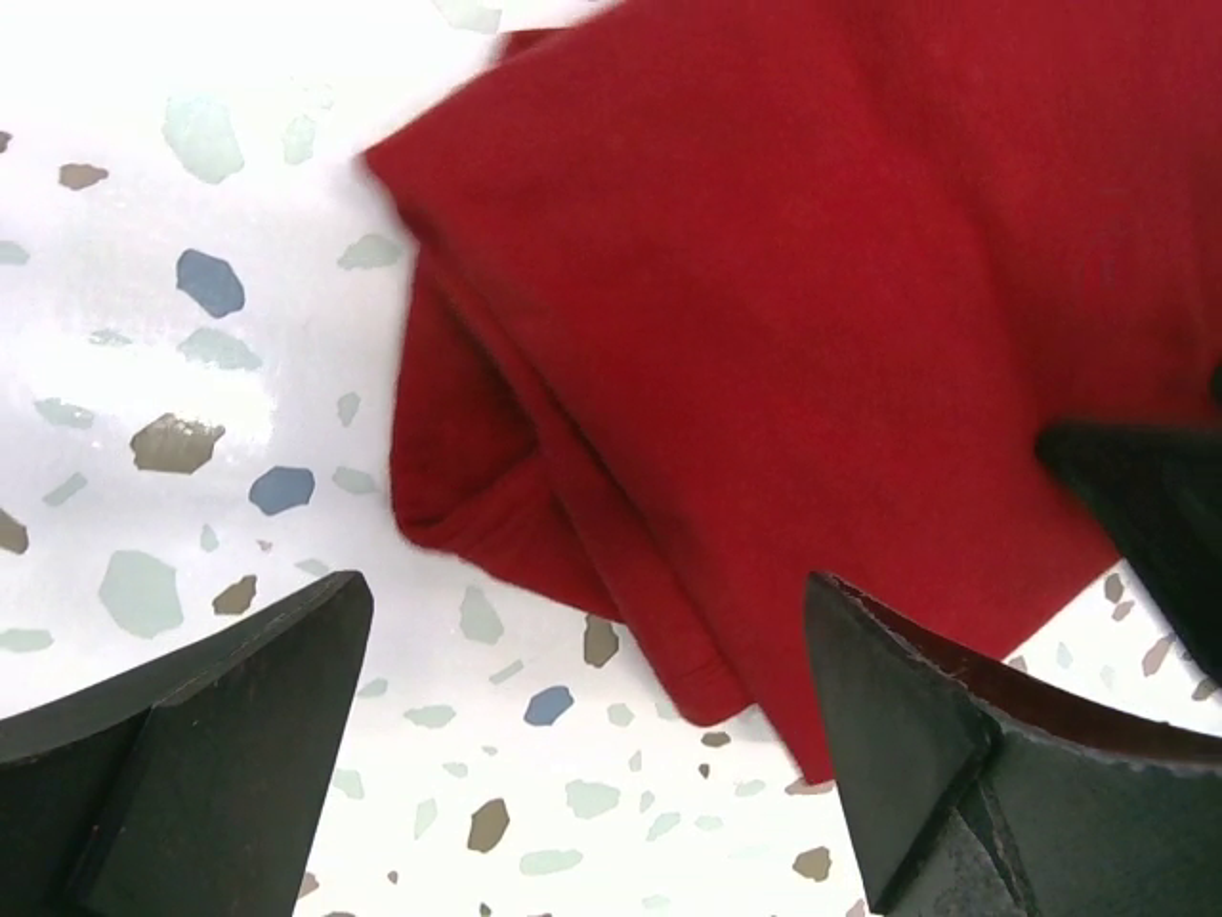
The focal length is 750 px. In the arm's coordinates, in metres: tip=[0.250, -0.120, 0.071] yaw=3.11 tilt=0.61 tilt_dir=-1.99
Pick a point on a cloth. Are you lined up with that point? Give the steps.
Cloth: at (774, 268)
Spot straight below the gripper: (537, 500)
Gap right in the image ≈ 0.060 m
Gap up in the image ≈ 0.060 m
Image right, in the arm's axes = (cos(yaw), sin(yaw)) = (cos(3.11), sin(3.11)) = (-1.000, 0.032)
Image up, in the arm's axes = (-sin(yaw), cos(yaw)) = (-0.032, -1.000)
Move = gap right × image right + gap up × image up = 0.060 × (-1.000, 0.032) + 0.060 × (-0.032, -1.000) = (-0.062, -0.058) m
Target = tip + move = (0.250, -0.120) + (-0.062, -0.058) = (0.188, -0.178) m
Length of the move = √((-0.062)² + (-0.058)²) = 0.085 m
Lined up (within 0.02 m)? 0.085 ≥ 0.02, so no
